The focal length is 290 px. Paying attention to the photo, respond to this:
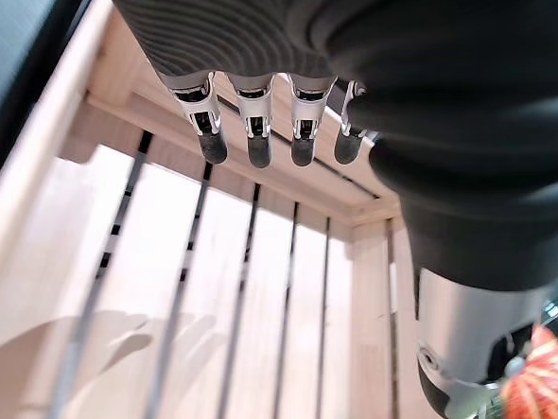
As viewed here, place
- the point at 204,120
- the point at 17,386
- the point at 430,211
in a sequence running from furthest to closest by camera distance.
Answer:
the point at 17,386, the point at 204,120, the point at 430,211

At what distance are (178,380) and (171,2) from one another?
1.104 feet

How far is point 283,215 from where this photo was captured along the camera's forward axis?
450 mm

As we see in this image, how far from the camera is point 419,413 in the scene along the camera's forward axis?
1.155 feet

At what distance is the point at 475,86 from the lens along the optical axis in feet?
0.17

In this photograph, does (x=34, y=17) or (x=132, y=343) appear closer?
(x=34, y=17)

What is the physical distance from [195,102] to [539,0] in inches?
4.32

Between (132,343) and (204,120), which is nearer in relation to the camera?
(204,120)

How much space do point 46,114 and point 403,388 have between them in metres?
0.46

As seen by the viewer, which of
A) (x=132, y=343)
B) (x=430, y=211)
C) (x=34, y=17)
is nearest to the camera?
(x=430, y=211)

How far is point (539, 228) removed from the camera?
0.06m

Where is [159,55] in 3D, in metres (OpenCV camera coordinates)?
(-0.033, -0.042, 0.085)

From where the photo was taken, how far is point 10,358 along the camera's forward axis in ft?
0.74

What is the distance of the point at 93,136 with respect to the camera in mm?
309

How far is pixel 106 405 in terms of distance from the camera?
26.0 cm

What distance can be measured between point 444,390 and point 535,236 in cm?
5.6

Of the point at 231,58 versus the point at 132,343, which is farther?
the point at 132,343

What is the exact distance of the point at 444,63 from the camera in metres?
0.05

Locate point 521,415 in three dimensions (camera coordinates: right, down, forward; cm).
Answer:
(41.2, 35.0, 47.7)

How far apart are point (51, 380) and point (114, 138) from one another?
23.2 cm

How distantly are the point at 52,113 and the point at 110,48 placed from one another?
113 mm

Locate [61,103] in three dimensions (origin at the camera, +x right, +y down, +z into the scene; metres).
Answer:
(-0.123, -0.060, 0.174)

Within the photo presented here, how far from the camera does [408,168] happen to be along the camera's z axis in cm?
6.5
